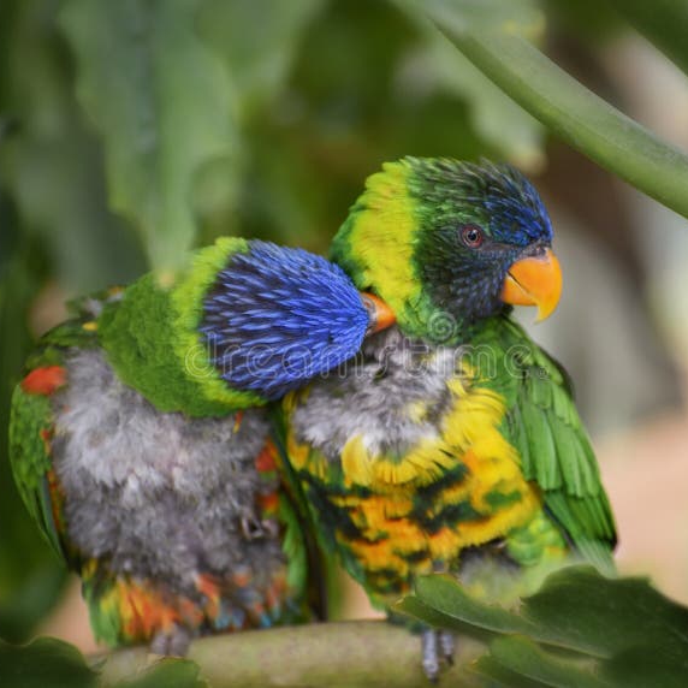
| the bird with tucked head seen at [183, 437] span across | 98 mm |
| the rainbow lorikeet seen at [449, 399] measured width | 95 mm |
